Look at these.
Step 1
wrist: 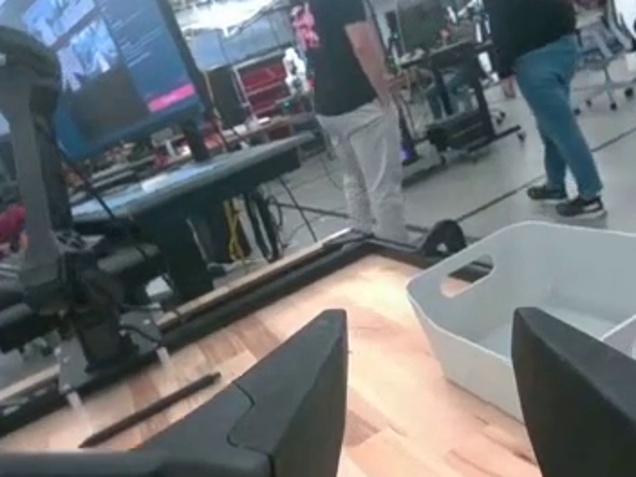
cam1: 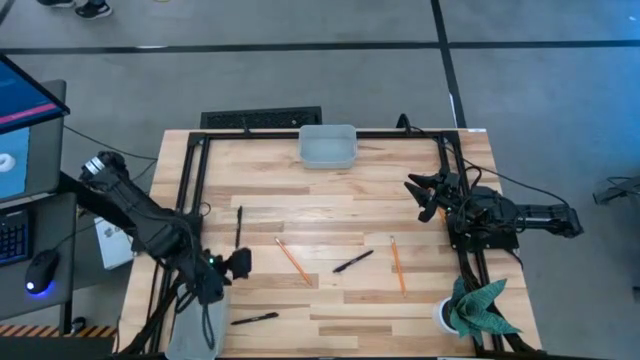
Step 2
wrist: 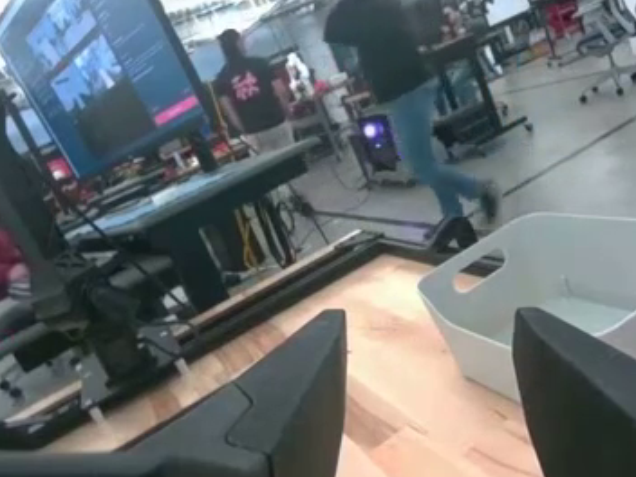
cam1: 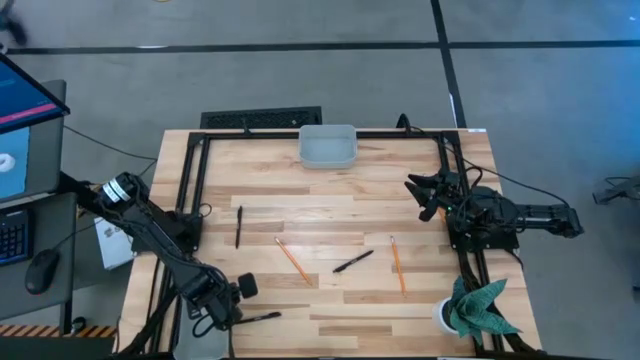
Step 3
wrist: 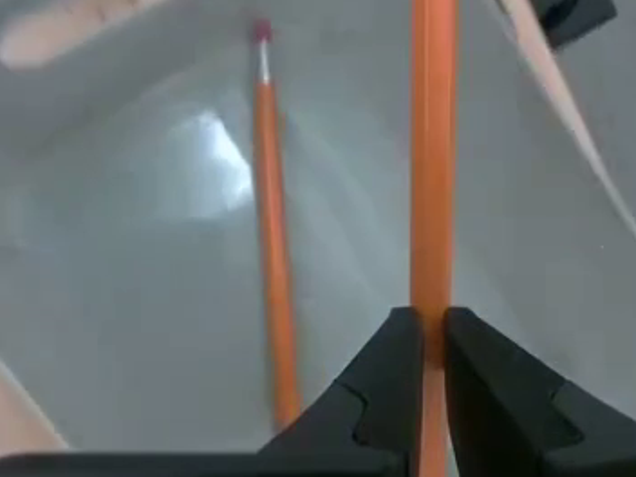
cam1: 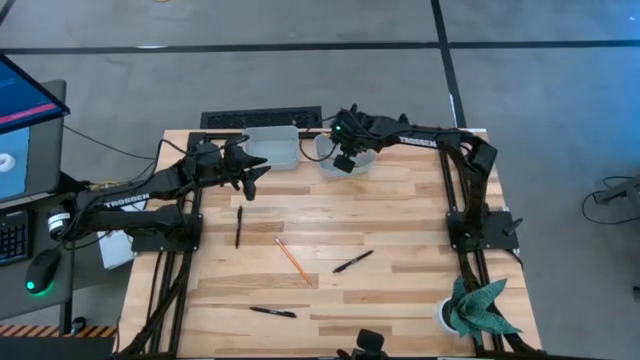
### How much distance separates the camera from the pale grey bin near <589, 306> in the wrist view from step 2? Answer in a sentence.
Along the camera's viewing axis, the pale grey bin near <589, 306> in the wrist view from step 2 is 46.7 cm out.

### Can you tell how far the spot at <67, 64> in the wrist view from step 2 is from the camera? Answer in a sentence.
Along the camera's viewing axis, the spot at <67, 64> in the wrist view from step 2 is 127.2 cm out.

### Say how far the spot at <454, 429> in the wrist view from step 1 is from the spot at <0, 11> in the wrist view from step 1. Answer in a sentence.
The vector from the spot at <454, 429> in the wrist view from step 1 to the spot at <0, 11> in the wrist view from step 1 has a length of 137.9 cm.

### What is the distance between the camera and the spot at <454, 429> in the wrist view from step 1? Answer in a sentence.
From where the picture was taken, the spot at <454, 429> in the wrist view from step 1 is about 40.4 cm away.

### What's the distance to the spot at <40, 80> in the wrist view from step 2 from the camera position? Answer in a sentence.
In camera coordinates, the spot at <40, 80> in the wrist view from step 2 has a depth of 136.6 cm.

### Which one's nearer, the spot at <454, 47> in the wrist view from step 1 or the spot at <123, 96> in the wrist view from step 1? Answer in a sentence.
Between the spot at <454, 47> in the wrist view from step 1 and the spot at <123, 96> in the wrist view from step 1, the one that comes first in depth is the spot at <123, 96> in the wrist view from step 1.

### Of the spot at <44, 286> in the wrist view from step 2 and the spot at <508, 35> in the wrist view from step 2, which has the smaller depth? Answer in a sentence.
Of the spot at <44, 286> in the wrist view from step 2 and the spot at <508, 35> in the wrist view from step 2, the shallower in depth is the spot at <44, 286> in the wrist view from step 2.

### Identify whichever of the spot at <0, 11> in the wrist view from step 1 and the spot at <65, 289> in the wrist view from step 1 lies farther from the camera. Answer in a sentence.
Of the pair the spot at <0, 11> in the wrist view from step 1 and the spot at <65, 289> in the wrist view from step 1, the one farther out is the spot at <0, 11> in the wrist view from step 1.

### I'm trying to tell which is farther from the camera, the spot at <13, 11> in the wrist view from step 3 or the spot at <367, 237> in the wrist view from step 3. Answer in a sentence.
Of the spot at <13, 11> in the wrist view from step 3 and the spot at <367, 237> in the wrist view from step 3, the camera is farther from the spot at <367, 237> in the wrist view from step 3.

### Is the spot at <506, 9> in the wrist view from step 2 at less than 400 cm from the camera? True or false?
false

